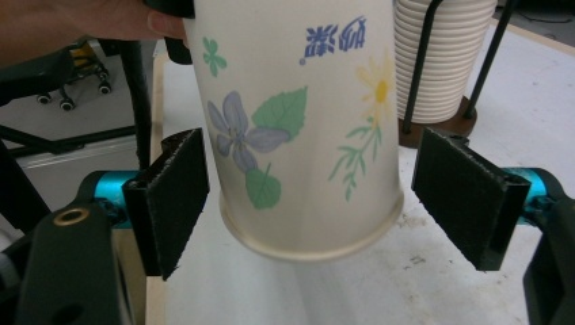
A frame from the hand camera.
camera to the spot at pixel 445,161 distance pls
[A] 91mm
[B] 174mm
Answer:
A
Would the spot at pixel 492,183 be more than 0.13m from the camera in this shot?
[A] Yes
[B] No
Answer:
B
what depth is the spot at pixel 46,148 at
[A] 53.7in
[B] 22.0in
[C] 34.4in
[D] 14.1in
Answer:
A
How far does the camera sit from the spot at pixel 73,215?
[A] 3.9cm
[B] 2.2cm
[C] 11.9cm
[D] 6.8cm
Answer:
D
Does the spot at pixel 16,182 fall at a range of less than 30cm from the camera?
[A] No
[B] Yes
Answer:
A
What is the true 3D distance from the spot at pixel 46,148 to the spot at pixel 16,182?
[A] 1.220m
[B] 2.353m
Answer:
A
